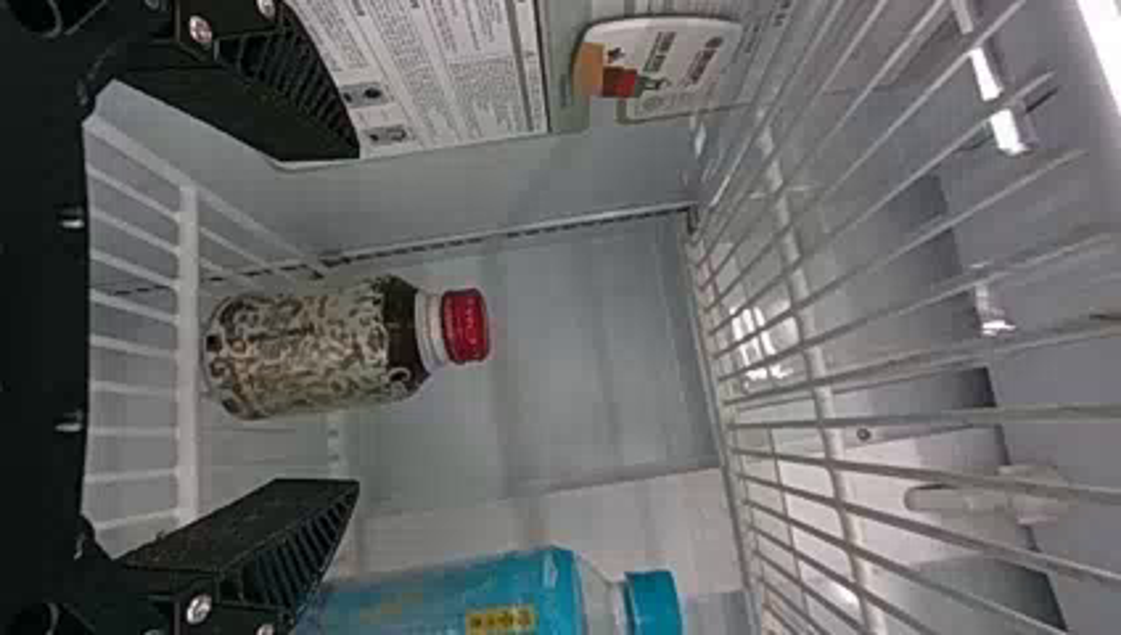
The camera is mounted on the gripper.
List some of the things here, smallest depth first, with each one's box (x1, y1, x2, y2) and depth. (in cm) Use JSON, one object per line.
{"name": "blue bottle", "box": [296, 548, 682, 635], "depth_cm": 23.3}
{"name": "brown bottle", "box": [204, 275, 489, 421], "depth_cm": 26.4}

